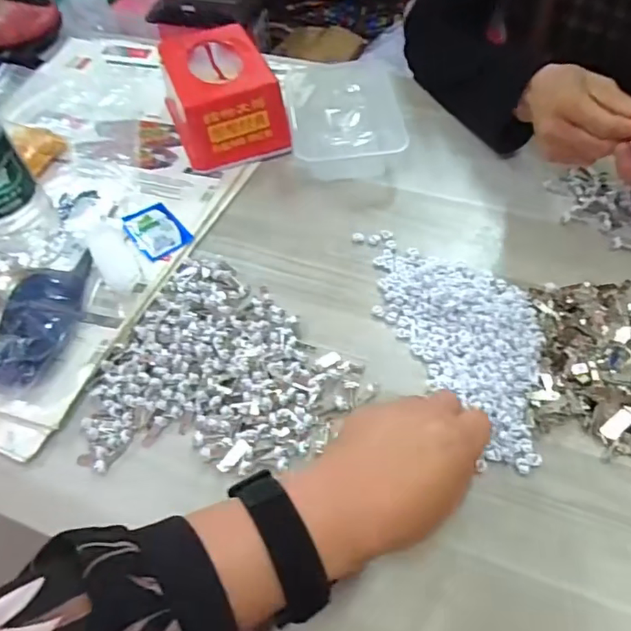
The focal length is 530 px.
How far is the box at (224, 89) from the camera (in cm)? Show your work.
Edges: (208, 29), (239, 163)
Real span ≈ 14.3 cm
Span in pixels = √((239 - 208)² + (163 - 29)²) = 138 px
Distance from the camera = focal length × real span / span in pixels = 530 × 14.3 / 138 = 54.9 cm
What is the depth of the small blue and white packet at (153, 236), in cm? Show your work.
Edges: (142, 209), (171, 255)
Real span ≈ 5.0 cm
Span in pixels = √((171 - 142)² + (255 - 209)²) = 54 px
Distance from the camera = focal length × real span / span in pixels = 530 × 5.0 / 54 = 49.1 cm
